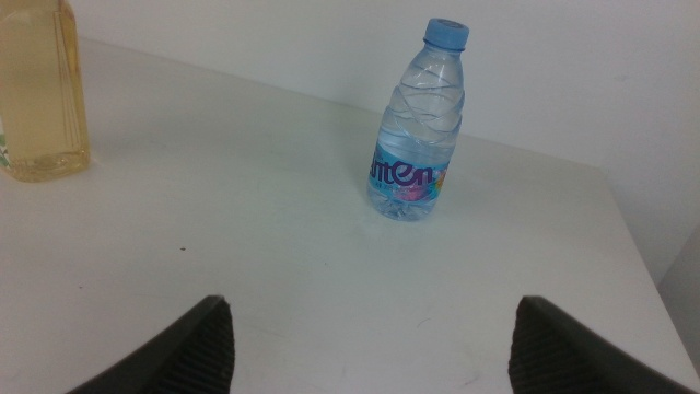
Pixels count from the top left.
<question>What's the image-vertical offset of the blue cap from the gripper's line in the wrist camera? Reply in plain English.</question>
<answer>Shift 5.8 cm up to line up.</answer>
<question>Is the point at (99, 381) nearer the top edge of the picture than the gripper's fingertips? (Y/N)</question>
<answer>N.</answer>
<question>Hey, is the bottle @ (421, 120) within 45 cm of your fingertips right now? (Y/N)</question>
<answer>Y</answer>
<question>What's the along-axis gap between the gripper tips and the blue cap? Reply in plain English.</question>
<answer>I'd say 27.5 cm.</answer>
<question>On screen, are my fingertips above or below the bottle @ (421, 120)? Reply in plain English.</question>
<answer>The fingertips appear below the bottle @ (421, 120) in the camera image.</answer>
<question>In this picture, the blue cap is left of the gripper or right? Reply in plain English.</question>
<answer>The blue cap? right.</answer>
